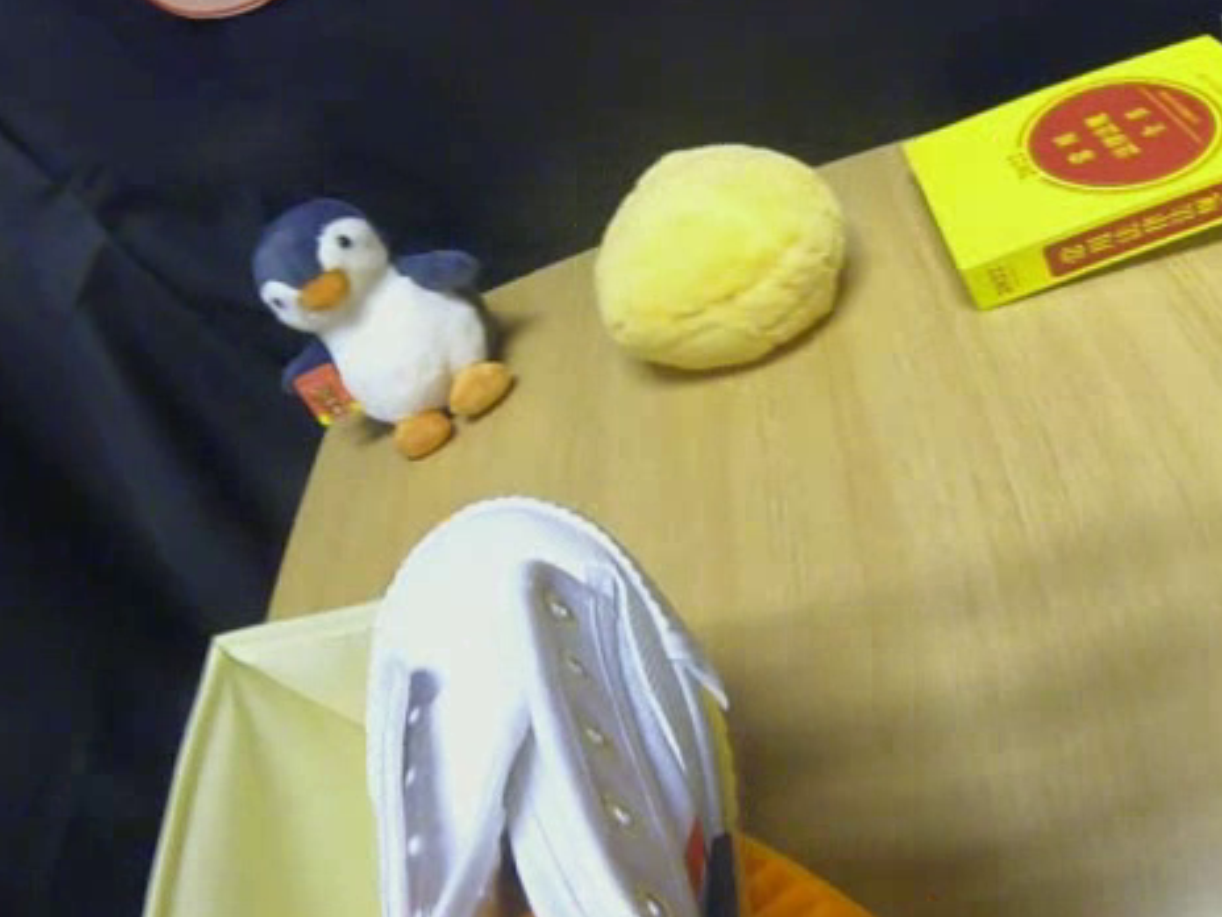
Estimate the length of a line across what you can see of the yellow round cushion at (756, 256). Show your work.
Real size ≈ 15.1 cm
Endpoints: (596, 256), (844, 256)
Size in the image = 844 − 596 = 248 px
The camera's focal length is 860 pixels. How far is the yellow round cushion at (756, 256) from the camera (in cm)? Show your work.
Distance = focal length × real size ÷ size in the image = 860 × 15.1 ÷ 248 = 52.4 cm
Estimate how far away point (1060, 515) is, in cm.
39.6
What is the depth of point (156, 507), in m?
0.912
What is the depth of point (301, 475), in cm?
105.8
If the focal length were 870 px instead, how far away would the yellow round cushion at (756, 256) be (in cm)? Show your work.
Distance = focal length × real size ÷ size in the image = 870 × 15.1 ÷ 248 = 53.0 cm
